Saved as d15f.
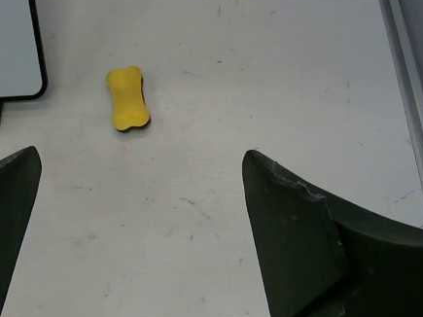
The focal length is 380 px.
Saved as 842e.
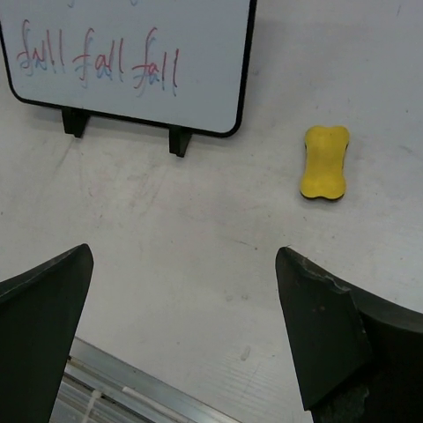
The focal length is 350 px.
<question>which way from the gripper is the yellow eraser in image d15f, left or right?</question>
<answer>left</answer>
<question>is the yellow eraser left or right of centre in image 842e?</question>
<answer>right</answer>
